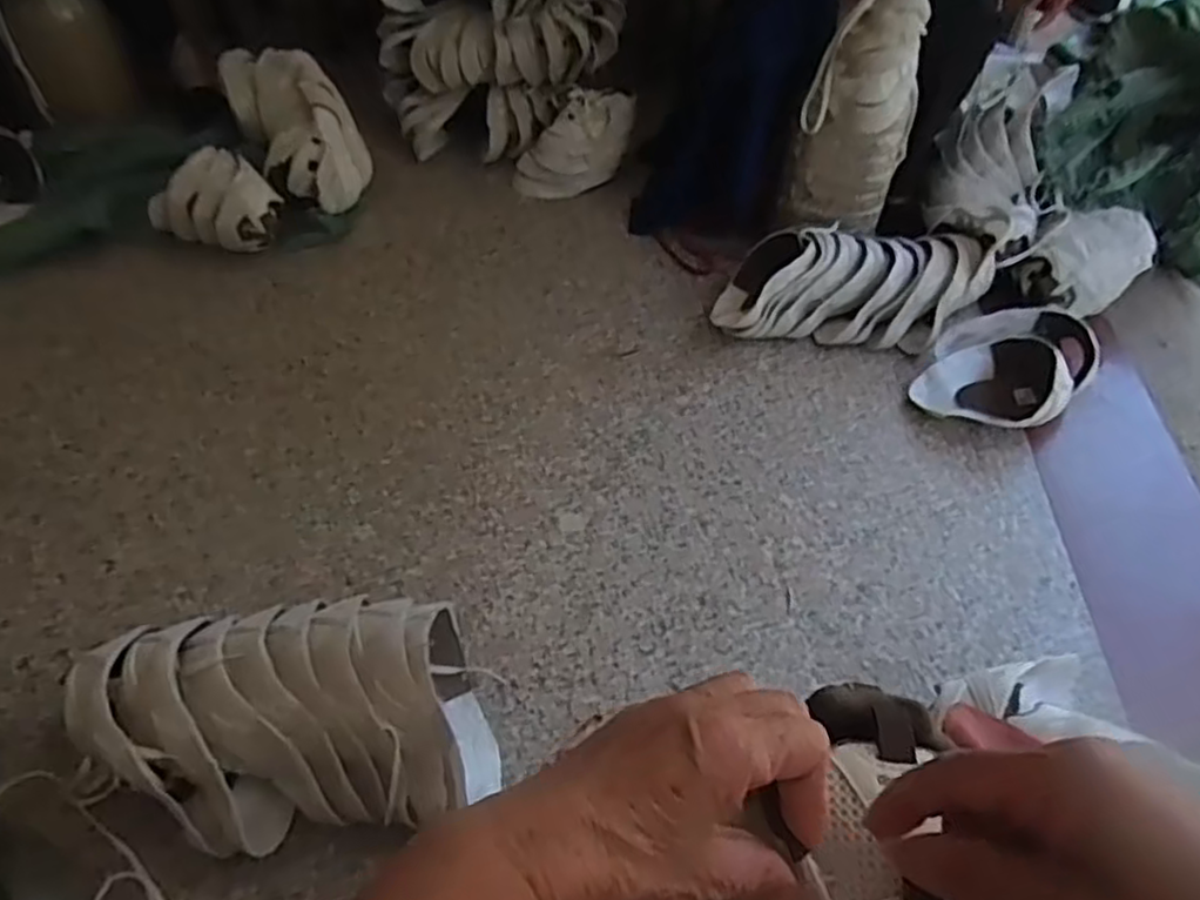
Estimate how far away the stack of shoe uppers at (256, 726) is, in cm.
75.1
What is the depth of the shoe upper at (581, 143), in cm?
152.0
